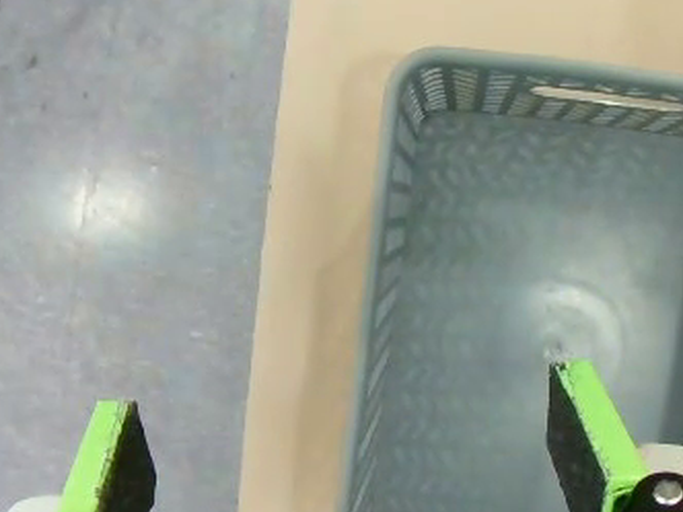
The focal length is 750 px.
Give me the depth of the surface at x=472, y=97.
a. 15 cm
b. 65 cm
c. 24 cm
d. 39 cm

d

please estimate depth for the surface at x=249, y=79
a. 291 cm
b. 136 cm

b

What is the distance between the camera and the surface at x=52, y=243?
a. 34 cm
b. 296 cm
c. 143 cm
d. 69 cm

c

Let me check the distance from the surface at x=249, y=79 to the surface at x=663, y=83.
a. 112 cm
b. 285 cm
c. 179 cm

a

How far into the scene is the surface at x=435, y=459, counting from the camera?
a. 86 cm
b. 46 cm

b

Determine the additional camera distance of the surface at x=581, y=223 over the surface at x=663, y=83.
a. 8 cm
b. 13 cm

b

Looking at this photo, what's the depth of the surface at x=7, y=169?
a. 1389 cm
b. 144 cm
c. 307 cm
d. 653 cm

b

